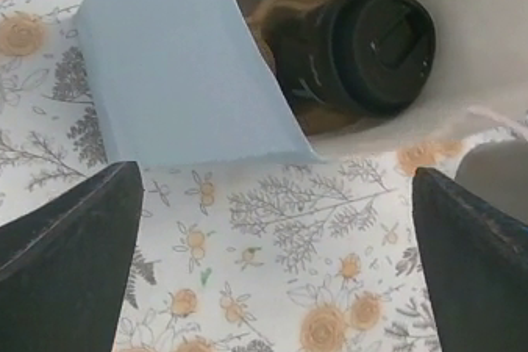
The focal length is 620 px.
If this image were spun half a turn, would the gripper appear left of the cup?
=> No.
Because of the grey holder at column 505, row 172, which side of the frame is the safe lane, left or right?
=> Left.
